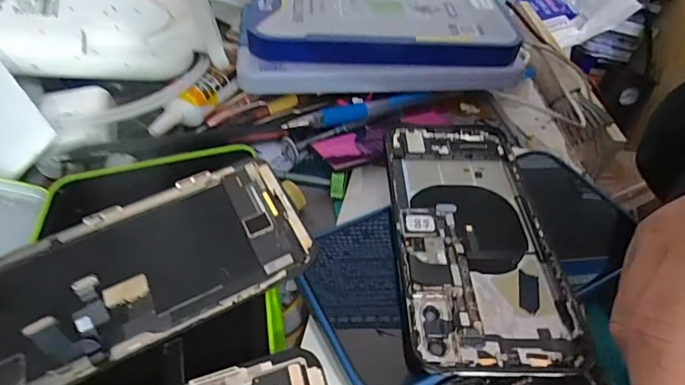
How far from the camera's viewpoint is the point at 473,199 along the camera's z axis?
233 millimetres

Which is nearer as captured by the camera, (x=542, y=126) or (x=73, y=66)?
(x=73, y=66)

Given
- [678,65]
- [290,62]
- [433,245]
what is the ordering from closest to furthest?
[433,245]
[290,62]
[678,65]

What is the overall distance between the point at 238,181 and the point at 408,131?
108 mm

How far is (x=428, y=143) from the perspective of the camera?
10.00 inches

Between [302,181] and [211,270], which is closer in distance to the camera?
[211,270]

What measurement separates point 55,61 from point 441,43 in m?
0.23

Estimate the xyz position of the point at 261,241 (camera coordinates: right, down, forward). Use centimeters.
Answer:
(-3.2, 1.9, 17.6)

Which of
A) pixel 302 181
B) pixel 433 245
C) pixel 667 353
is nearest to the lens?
pixel 667 353

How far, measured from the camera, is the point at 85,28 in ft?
0.86

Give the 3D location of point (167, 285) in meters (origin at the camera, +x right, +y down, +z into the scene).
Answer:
(-0.066, 0.035, 0.167)

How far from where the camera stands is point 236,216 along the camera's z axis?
18.6 cm

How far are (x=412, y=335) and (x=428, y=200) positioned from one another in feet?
0.25

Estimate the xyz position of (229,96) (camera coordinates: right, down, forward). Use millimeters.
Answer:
(-77, -66, 299)

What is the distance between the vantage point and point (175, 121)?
27.9 cm

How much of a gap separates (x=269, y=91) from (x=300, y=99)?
0.075ft

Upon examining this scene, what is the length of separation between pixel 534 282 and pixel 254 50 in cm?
20.6

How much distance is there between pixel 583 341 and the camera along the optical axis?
0.578 feet

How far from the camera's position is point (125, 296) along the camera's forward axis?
6.43 inches

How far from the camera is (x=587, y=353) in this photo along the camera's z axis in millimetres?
174

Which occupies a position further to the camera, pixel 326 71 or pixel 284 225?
pixel 326 71

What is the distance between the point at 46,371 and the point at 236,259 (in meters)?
0.07

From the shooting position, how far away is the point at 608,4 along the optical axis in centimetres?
80.6
